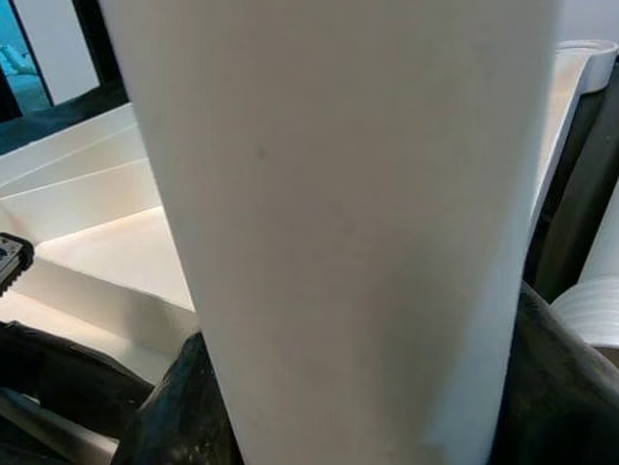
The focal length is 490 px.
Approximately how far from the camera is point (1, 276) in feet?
0.484

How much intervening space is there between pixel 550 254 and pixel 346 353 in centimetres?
23.7

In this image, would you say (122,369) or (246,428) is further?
(122,369)

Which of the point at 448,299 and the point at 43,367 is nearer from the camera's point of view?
the point at 448,299

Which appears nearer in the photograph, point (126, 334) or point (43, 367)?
point (43, 367)

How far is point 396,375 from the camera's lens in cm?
5.1

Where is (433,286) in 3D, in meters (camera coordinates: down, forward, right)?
(0.006, 0.050, 0.013)

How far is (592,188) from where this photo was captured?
0.322 m

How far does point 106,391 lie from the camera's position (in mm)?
143

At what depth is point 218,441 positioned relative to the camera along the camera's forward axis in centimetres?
5.7

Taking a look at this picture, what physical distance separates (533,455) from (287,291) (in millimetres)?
36

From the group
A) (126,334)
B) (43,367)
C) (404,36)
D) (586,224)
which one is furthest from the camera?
(586,224)

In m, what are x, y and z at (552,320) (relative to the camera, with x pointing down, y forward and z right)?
(0.012, 0.065, 0.033)

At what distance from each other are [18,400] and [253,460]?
0.137 meters

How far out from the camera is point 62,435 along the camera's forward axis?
155 millimetres

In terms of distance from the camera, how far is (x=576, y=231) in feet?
0.901

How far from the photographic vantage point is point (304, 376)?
0.169 feet

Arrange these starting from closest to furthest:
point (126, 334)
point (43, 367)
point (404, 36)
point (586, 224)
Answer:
1. point (404, 36)
2. point (43, 367)
3. point (126, 334)
4. point (586, 224)

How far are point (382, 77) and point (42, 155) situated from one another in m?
0.315

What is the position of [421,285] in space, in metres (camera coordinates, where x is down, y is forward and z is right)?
(0.005, 0.050, 0.012)

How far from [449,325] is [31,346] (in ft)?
0.445

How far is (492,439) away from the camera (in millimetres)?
61

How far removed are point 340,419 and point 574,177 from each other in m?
0.340
